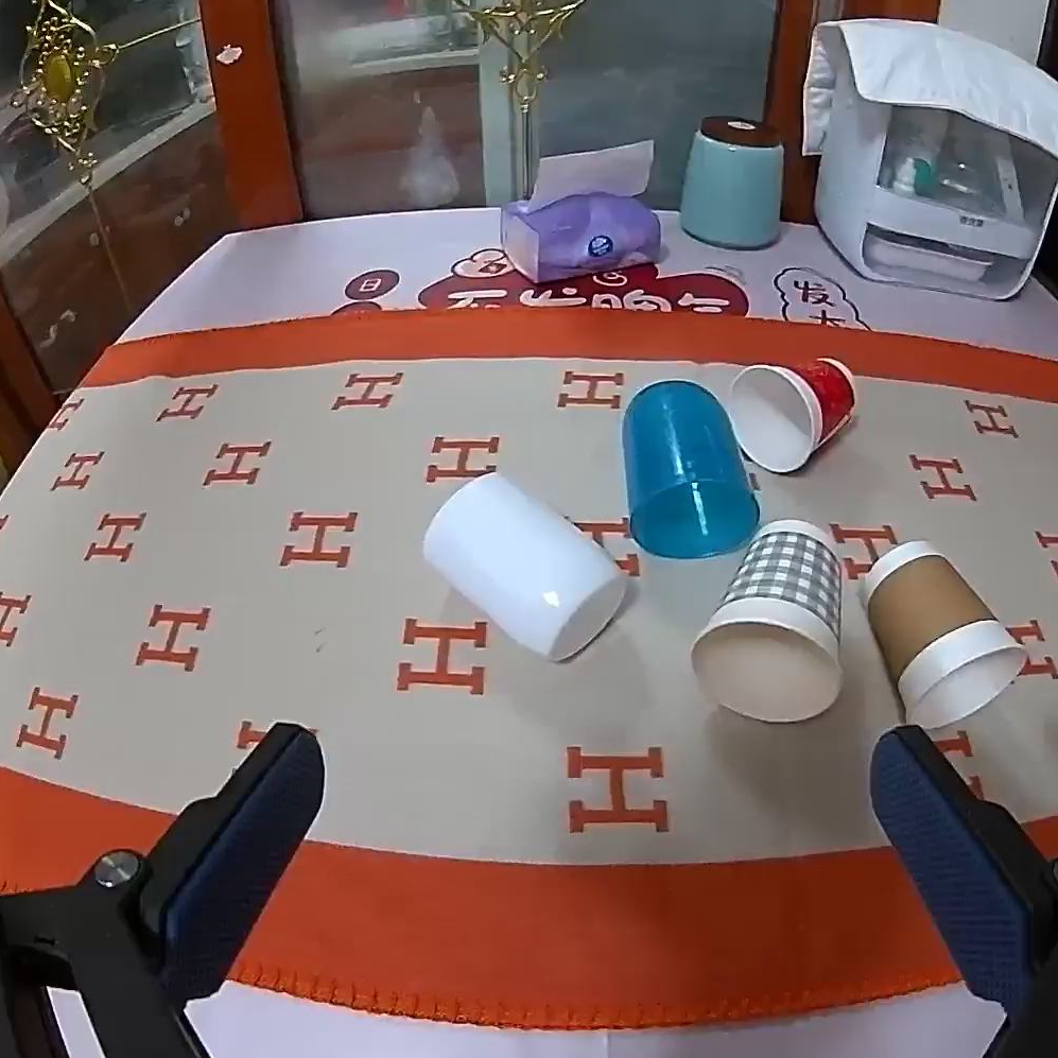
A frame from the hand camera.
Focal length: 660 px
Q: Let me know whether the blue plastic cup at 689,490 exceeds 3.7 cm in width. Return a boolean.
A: True
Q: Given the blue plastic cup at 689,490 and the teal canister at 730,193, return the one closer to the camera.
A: blue plastic cup
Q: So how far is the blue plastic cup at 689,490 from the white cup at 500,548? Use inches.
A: 4.8
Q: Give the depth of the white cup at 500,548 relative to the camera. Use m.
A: 0.317
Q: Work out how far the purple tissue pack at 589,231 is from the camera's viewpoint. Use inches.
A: 22.4
